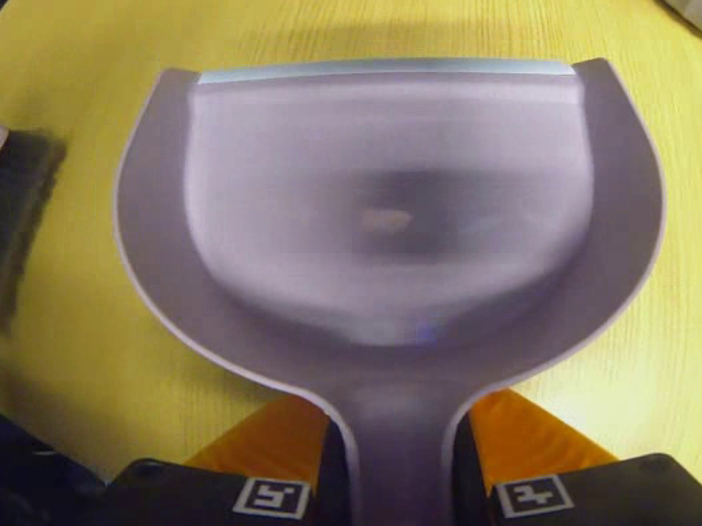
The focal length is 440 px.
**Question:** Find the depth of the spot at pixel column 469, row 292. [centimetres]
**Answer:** 15.3

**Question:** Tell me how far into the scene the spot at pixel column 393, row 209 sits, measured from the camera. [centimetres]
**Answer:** 15.9

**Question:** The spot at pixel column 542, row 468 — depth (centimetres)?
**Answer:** 8.4

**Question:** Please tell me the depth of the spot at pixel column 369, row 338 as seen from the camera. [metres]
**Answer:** 0.154

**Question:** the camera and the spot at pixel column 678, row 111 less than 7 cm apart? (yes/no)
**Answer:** no

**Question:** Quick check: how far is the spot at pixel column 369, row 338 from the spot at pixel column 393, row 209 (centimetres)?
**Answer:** 5.5

